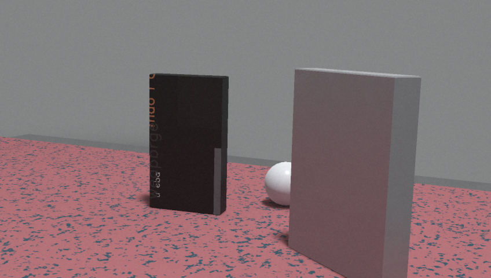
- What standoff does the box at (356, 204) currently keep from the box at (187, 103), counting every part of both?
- 93mm.
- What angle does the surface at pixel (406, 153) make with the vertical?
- 0°.
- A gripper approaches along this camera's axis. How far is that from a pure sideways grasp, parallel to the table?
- 9°.
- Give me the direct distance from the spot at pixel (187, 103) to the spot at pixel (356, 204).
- 193mm.
